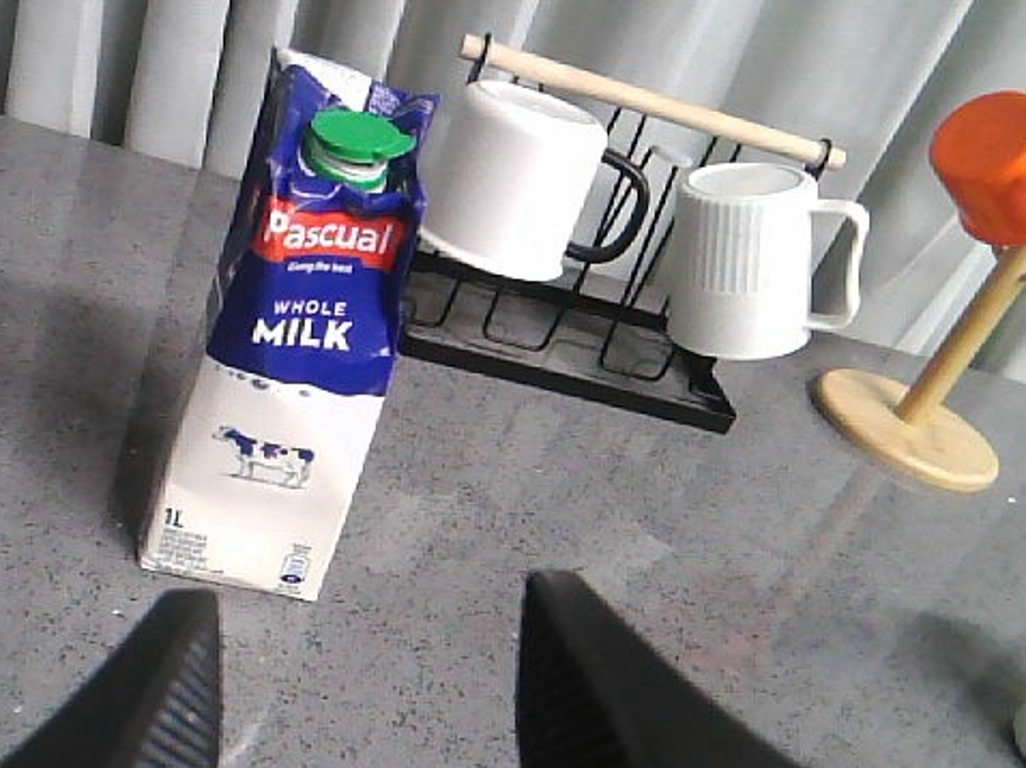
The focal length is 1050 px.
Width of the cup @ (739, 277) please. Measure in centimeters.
~10.7 cm
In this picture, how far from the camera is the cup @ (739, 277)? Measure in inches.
~23.8 in
